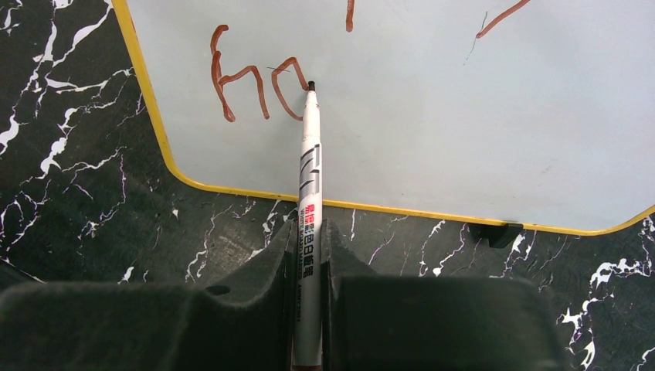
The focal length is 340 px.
Depth reading at the point at (596,286)? A rough figure will do. Say it as you would aloud.

thirty centimetres

Depth reading at the point at (55,277)? A rough figure will do. Say it as you would aloud.

twenty-five centimetres

Depth reading at the point at (458,83)? A rough figure will do. Say it as you would aloud.

seventeen centimetres

Depth reading at the point at (421,22)? A rough figure will do. Say it as you would aloud.

fourteen centimetres

Depth reading at the point at (505,220)? A rough figure will do. Say it as you would aloud.

twenty-six centimetres

Depth reading at the point at (333,94)? A rough figure will do. Say it as you would aloud.

seventeen centimetres

camera to the point at (344,199) distance pls
A rough figure will do. Say it as you would aloud.

twenty-four centimetres

